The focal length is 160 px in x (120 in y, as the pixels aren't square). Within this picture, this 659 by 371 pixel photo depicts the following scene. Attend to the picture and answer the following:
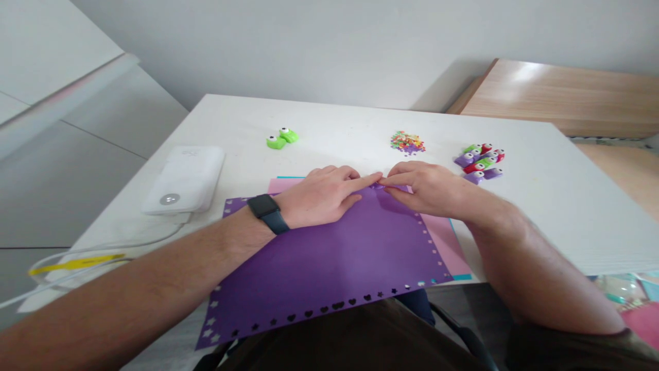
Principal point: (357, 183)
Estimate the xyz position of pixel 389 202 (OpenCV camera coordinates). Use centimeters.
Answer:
(5.6, 4.4, 28.0)

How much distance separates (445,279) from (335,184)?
23.2 cm

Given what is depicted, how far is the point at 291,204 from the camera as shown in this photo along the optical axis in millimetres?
184

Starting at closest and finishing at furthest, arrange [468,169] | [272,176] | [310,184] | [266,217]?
[266,217] → [310,184] → [272,176] → [468,169]

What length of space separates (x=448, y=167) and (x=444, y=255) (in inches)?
8.87

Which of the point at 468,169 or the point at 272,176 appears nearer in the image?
the point at 272,176

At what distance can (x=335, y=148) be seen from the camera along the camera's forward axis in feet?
1.114

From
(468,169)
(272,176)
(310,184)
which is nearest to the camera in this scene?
(310,184)

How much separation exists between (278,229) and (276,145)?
0.716 feet

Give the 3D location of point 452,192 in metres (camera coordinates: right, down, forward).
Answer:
(0.107, 0.014, 0.180)

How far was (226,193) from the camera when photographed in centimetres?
25.4

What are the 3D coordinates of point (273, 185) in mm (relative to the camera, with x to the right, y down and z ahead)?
(-142, 5, 273)

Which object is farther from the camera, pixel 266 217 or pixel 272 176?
pixel 272 176

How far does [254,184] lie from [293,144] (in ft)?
0.424

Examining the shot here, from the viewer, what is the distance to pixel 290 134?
0.316 meters

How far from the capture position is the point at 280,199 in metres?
0.192

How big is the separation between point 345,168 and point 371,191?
74 mm

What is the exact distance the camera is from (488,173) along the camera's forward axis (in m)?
0.329

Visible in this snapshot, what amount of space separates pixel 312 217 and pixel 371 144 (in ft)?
0.823

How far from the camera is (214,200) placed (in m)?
0.246

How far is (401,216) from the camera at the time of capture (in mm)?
269

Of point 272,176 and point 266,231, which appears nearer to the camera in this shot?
point 266,231

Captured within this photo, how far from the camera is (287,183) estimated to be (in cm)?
27.9
